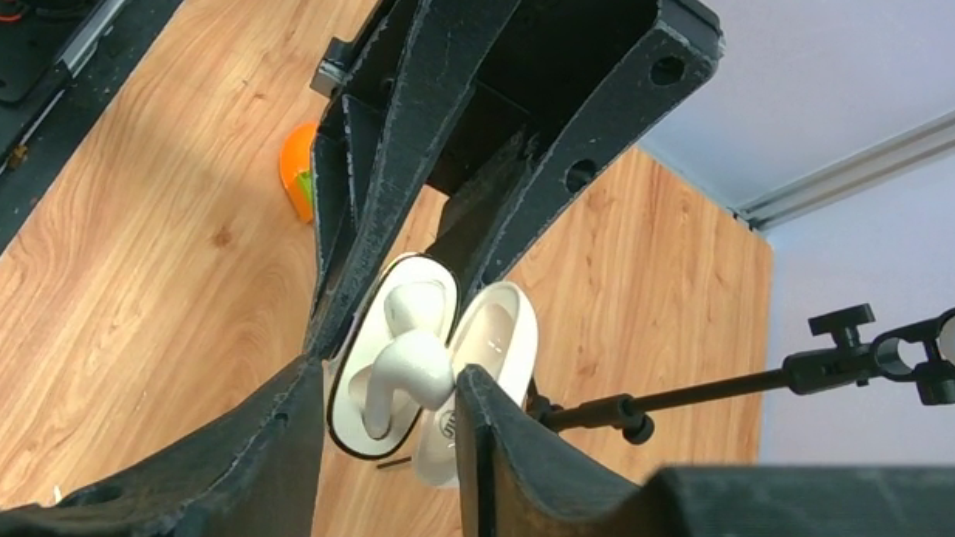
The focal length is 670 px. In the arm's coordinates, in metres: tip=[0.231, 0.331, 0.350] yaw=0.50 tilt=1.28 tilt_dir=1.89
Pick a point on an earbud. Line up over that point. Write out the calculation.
Earbud: pixel (414, 362)
Spot straight below the gripper: (378, 380)
Error right in the image ≈ 0.004 m
Error up in the image ≈ 0.003 m
Image right, in the arm's axes = (cos(yaw), sin(yaw)) = (cos(0.50), sin(0.50)) = (0.878, 0.479)
Image up, in the arm's axes = (-sin(yaw), cos(yaw)) = (-0.479, 0.878)
Move = error right × image right + error up × image up = 0.004 × (0.878, 0.479) + 0.003 × (-0.479, 0.878) = (0.002, 0.005) m
Target = tip + move = (0.231, 0.331) + (0.002, 0.005) = (0.233, 0.336) m
Distance to move = √(0.002² + 0.005²) = 0.005 m
Lined up before the move (within 0.02 m)? 0.005 < 0.02, so yes
